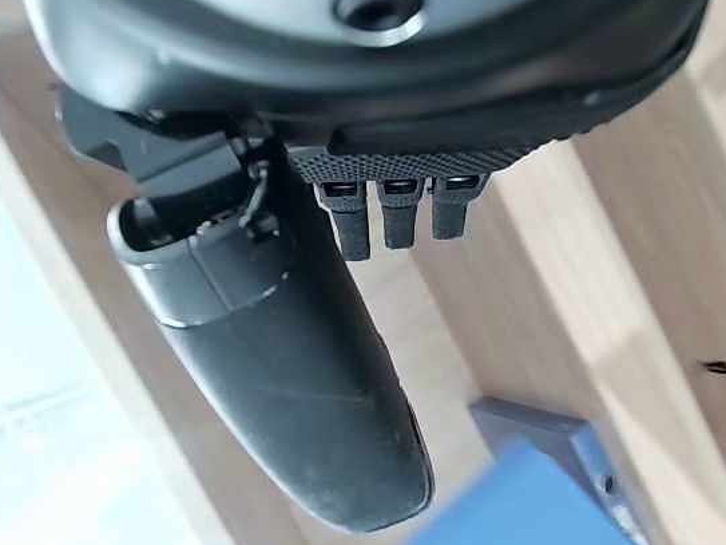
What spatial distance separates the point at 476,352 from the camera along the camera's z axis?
1.535ft

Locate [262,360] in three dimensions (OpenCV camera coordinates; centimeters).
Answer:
(-1.5, 1.4, 6.1)

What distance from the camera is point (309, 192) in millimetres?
64

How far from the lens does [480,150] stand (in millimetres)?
68

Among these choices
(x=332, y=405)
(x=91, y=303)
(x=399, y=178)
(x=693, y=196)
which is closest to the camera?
(x=332, y=405)

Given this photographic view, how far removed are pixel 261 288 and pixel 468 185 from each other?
0.085 metres

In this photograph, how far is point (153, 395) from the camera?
0.184m

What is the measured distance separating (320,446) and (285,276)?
33 mm

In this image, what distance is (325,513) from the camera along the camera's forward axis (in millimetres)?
79

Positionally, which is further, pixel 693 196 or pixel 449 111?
pixel 693 196

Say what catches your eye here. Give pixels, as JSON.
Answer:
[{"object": "folder", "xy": [528, 525]}]

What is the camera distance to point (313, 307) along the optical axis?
61 mm

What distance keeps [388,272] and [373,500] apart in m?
0.421

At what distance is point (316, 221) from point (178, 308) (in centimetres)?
2.4

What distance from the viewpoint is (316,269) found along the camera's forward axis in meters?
0.061

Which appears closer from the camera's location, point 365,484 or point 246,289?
point 246,289

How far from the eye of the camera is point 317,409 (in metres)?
0.066

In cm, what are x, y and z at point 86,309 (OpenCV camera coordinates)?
(-12.3, 1.7, 17.6)
